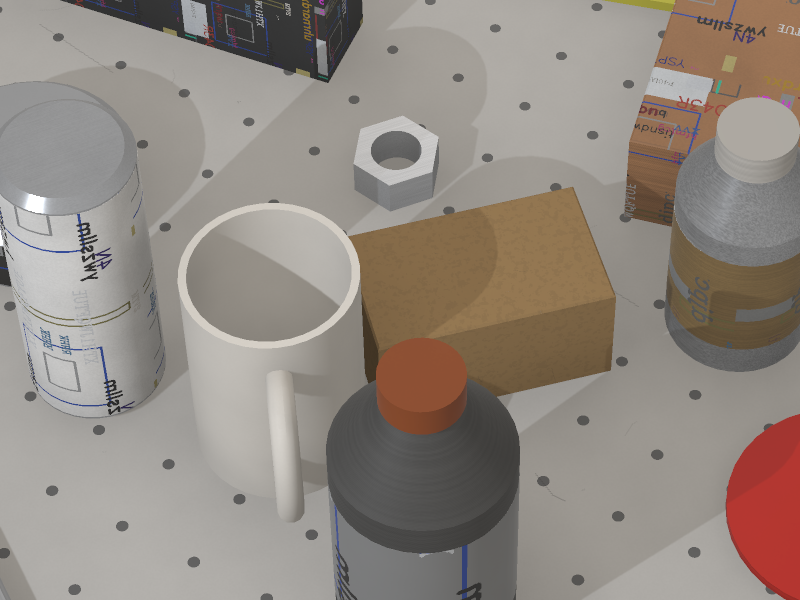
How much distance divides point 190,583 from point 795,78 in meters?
0.313

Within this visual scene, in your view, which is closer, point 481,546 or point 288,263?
point 481,546

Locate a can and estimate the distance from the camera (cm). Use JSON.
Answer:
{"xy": [80, 257], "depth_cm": 103.7}

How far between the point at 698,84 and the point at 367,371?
0.175 metres

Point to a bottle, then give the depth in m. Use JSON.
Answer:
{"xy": [738, 241], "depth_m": 1.067}

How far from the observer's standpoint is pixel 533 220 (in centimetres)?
111.4

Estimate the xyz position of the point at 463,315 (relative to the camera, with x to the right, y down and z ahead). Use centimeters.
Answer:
(2.4, 0.6, 108.8)

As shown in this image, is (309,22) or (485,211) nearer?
(485,211)

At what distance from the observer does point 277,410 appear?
102.2 centimetres

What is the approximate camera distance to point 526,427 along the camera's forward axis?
3.664ft

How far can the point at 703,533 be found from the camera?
1087 millimetres

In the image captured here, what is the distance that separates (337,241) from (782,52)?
221 millimetres

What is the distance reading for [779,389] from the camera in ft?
3.692

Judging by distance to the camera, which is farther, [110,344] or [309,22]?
[309,22]

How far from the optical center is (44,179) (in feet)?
3.351

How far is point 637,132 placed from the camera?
1.140m

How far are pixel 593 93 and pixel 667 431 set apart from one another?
0.172m

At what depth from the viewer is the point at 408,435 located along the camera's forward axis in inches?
37.91

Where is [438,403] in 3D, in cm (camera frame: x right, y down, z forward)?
(1.3, 3.4, 95.0)
